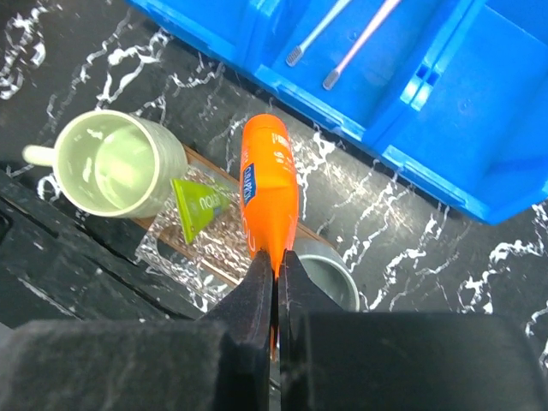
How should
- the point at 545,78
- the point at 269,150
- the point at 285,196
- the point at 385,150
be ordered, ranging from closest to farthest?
the point at 285,196 → the point at 269,150 → the point at 385,150 → the point at 545,78

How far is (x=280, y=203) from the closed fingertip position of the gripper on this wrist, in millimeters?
23

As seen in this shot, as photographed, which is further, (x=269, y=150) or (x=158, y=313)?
(x=158, y=313)

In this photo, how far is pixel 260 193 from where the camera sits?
0.163m

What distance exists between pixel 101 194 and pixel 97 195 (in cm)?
1.1

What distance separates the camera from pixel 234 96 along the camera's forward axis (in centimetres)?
43.1

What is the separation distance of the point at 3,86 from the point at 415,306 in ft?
1.786

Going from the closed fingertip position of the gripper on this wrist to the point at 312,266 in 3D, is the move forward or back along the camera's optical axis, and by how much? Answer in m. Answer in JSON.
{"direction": "forward", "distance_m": 0.201}

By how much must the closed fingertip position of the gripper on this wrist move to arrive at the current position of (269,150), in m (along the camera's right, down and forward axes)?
(0.002, -0.047, 0.041)

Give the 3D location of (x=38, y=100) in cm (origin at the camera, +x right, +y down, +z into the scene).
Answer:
(-27.2, -12.1, 43.2)

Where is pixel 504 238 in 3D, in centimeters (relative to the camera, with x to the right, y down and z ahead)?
(27.6, 3.9, 43.4)

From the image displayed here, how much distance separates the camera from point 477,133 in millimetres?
428

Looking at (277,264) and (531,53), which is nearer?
(277,264)

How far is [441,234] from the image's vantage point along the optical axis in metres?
0.434

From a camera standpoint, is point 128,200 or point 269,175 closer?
point 269,175

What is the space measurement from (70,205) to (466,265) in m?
0.471

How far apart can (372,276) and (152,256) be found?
0.822ft

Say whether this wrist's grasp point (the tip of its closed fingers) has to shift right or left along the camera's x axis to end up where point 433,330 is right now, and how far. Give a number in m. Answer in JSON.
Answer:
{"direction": "right", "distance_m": 0.019}

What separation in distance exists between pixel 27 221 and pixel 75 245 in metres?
0.064

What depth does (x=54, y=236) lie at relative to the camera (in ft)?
1.446

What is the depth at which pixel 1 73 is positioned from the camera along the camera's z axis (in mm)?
431

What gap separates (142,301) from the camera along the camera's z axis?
0.442m

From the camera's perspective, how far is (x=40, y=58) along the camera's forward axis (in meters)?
0.430

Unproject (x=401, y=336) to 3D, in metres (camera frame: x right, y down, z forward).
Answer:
(0.011, 0.012, 0.033)

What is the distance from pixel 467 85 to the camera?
0.426m

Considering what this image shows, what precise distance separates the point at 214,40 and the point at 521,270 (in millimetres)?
437

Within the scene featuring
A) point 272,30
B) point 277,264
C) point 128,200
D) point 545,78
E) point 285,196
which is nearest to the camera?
point 277,264
